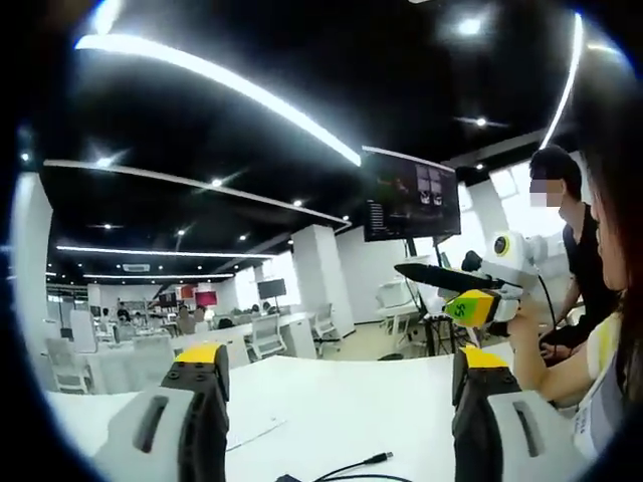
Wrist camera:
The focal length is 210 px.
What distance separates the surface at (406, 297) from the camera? 2268 mm
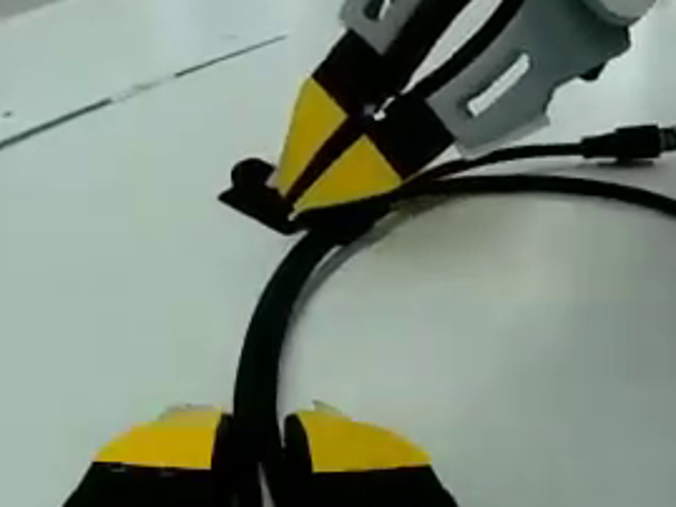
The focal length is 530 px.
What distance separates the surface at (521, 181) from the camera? 216 mm
